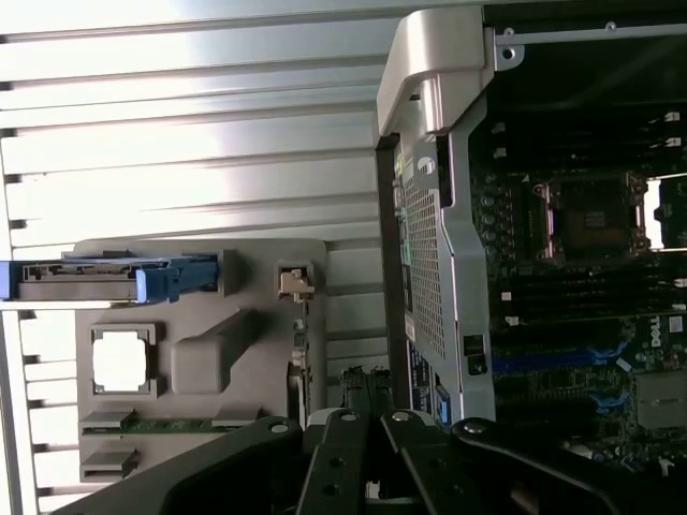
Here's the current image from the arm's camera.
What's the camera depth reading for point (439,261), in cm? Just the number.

22.5

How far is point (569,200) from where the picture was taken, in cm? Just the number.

35.1

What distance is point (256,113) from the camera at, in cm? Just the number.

36.7

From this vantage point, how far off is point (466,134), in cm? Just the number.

21.7

